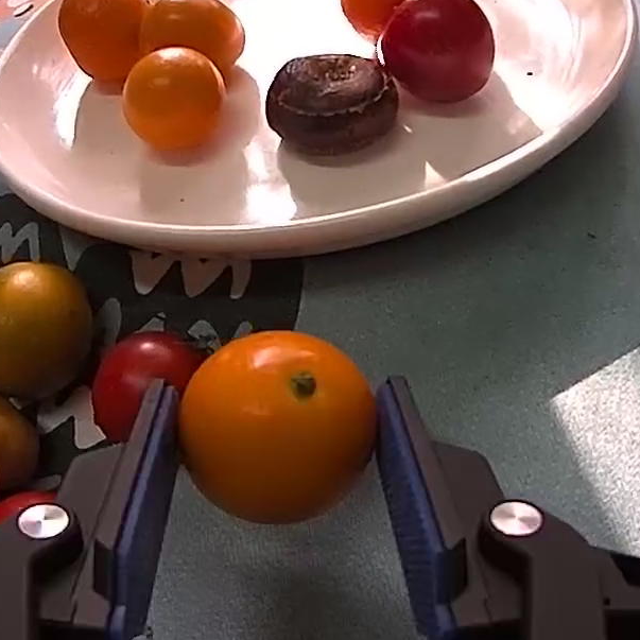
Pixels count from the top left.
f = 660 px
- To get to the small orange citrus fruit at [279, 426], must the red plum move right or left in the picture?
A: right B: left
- B
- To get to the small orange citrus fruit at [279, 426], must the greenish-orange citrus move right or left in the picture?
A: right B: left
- A
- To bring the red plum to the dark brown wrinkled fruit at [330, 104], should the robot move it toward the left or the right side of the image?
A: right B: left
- B
